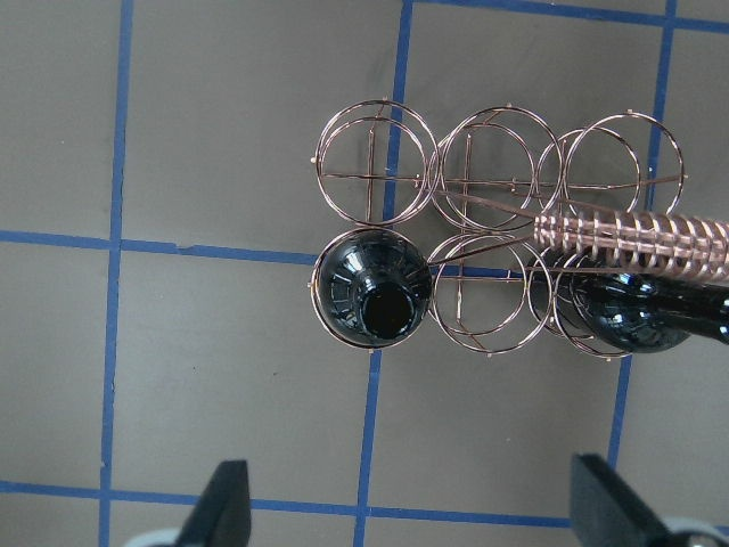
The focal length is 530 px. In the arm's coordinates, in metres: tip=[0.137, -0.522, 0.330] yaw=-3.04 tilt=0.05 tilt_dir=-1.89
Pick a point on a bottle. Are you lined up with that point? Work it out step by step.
Bottle: pixel (373, 282)
Spot straight below the gripper: (373, 319)
Error right in the image ≈ -0.008 m
Error up in the image ≈ 0.052 m
Image right, in the arm's axes = (cos(yaw), sin(yaw)) = (cos(-3.04), sin(-3.04)) = (-0.995, -0.101)
Image up, in the arm's axes = (-sin(yaw), cos(yaw)) = (0.101, -0.995)
Move = error right * image right + error up * image up = -0.008 * (-0.995, -0.101) + 0.052 * (0.101, -0.995) = (0.013, -0.051) m
New position = tip + move = (0.137, -0.522) + (0.013, -0.051) = (0.150, -0.573) m
Distance to move = sqrt(0.013^2 + (-0.051)^2) = 0.053 m
Lined up (within 0.02 m)? 0.053 >= 0.02, so no
